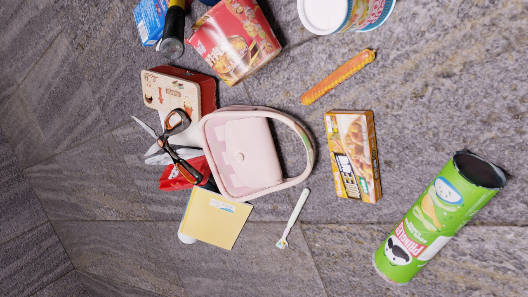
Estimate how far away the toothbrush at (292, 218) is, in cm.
78.8
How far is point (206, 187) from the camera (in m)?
0.960
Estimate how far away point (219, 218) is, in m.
0.927
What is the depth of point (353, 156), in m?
0.608
